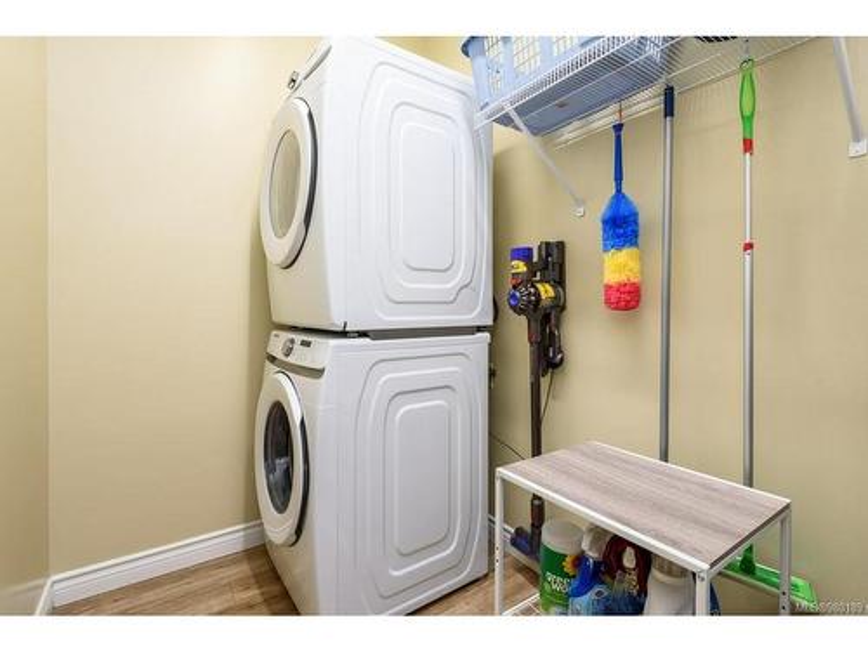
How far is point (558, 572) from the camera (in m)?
1.273
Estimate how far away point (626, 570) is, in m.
1.098
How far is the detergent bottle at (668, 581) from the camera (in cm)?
96.1
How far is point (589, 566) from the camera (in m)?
1.150
